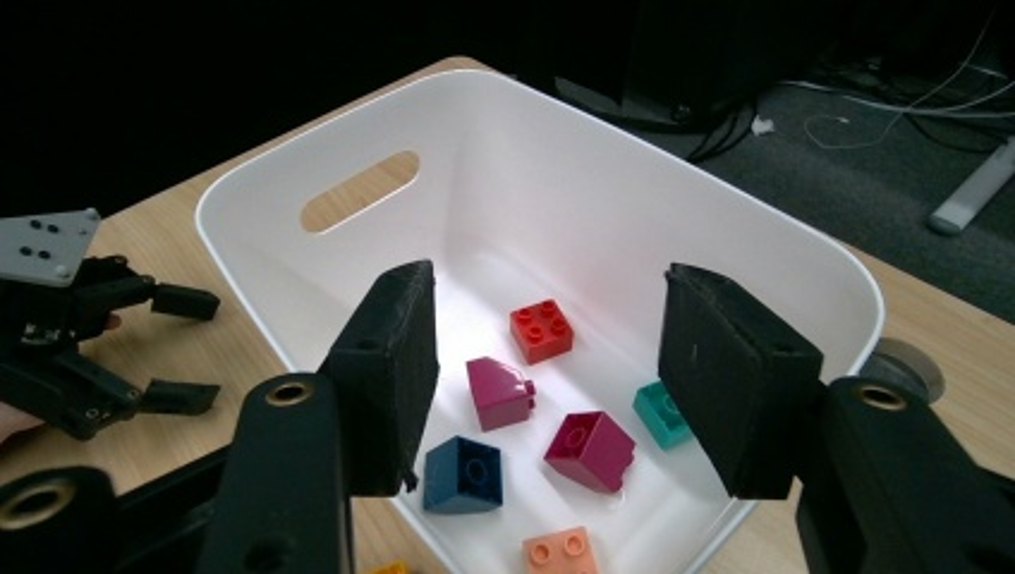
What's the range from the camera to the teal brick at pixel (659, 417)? 286 mm
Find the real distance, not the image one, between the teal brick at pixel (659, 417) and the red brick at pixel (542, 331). 87 mm
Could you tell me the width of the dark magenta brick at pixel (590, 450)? 41 mm
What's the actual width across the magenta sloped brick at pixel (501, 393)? 34 mm
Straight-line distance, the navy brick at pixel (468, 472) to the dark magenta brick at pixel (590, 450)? 65 mm
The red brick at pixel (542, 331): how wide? 37 mm
